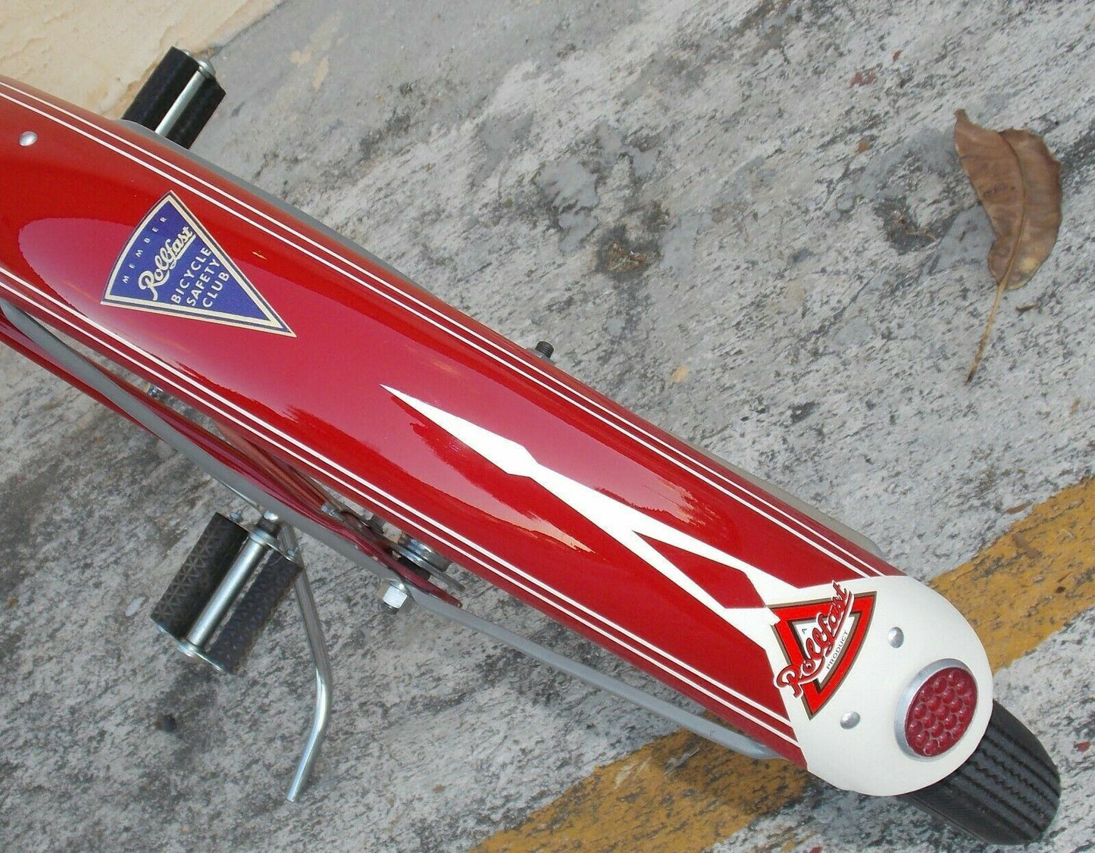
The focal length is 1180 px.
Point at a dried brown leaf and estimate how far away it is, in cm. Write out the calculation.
Position in the image: (1012, 201)
Edges: (972, 376), (1005, 132)
Size in pixels = √((1005 - 972)² + (376 - 132)²) = 246 px
Physical size ≈ 18.0 cm
Distance from the camera = focal length · physical size / size in pixels = 1180 · 18.0 / 246 = 86.3 cm
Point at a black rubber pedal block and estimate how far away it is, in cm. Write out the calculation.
Position in the image: (199, 576)
Edges: (164, 629), (233, 521)
Size in pixels = √((233 - 164)² + (629 - 521)²) = 128 px
Physical size ≈ 8.3 cm
Distance from the camera = focal length · physical size / size in pixels = 1180 · 8.3 / 128 = 76.5 cm
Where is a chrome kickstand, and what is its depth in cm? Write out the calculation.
Position in the image: (320, 669)
Edges: (287, 525), (295, 801)
Size in pixels = √((295 - 287)² + (801 - 525)²) = 276 px
Physical size ≈ 19.8 cm
Distance from the camera = focal length · physical size / size in pixels = 1180 · 19.8 / 276 = 84.7 cm
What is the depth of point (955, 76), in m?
0.887
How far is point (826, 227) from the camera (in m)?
0.898
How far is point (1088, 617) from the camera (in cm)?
84.3
